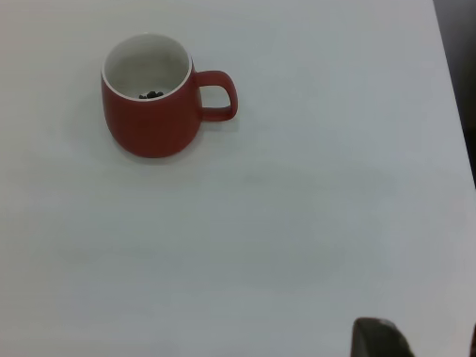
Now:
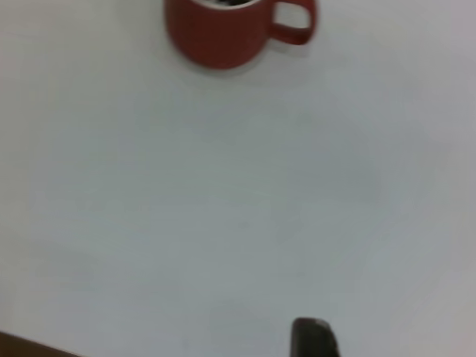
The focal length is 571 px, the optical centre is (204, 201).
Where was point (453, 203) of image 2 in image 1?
[401, 214]
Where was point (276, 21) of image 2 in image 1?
[202, 105]
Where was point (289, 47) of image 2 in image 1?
[220, 125]
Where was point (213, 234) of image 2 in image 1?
[196, 295]
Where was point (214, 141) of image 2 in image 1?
[177, 216]
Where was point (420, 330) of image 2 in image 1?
[409, 331]
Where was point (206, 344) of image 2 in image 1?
out of view
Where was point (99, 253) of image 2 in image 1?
[95, 341]
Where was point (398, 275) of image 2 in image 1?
[373, 288]
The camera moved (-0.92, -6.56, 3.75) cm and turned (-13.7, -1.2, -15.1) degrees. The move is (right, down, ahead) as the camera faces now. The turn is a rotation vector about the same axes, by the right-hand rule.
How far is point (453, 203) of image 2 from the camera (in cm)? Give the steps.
Match in image 1: (401, 214)
Lens distortion: small
Corrected for the turn = (401, 214) rotated by (13.7, 1.2, 15.1) degrees = (425, 131)
Parallax in y = 131 - 203 = -72 px
Pixels from centre = 131 - 201 = -70 px
Depth = (focal length · move down - pixels from centre · move ahead) / parallax = (571 · (-6.56) - (-70) · 3.75) / (-72) = (-3745.76 - (-262.5)) / (-72) = -3483.26 / (-72) = 48.4 cm
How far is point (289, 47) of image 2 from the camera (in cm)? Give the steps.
Match in image 1: (220, 125)
Lens distortion: small
Corrected for the turn = (220, 125) rotated by (13.7, 1.2, 15.1) degrees = (272, -11)
Parallax in y = -11 - 47 = -58 px
Pixels from centre = -11 - 201 = -212 px
Depth = (focal length · move down - pixels from centre · move ahead) / parallax = (571 · (-6.56) - (-212) · 3.75) / (-58) = (-3745.76 - (-795)) / (-58) = -2950.76 / (-58) = 50.9 cm
